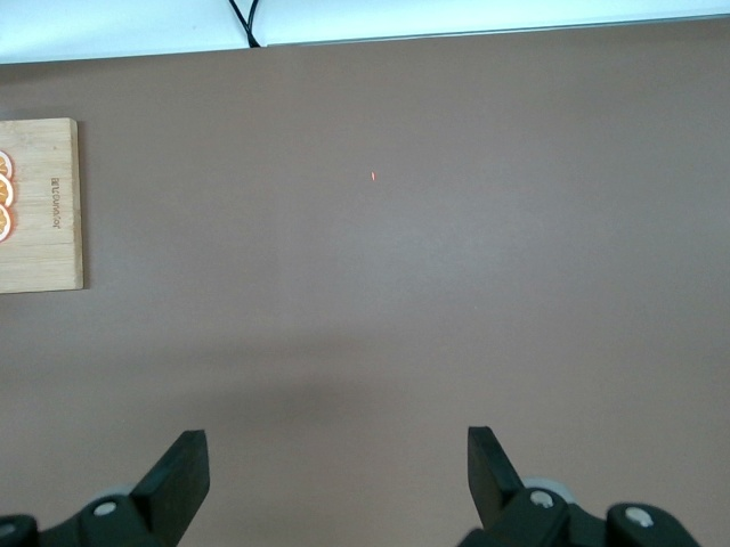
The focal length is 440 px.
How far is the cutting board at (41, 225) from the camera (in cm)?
61.3
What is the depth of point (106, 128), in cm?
62.2
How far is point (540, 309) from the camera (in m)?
0.60
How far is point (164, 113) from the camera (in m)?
0.62
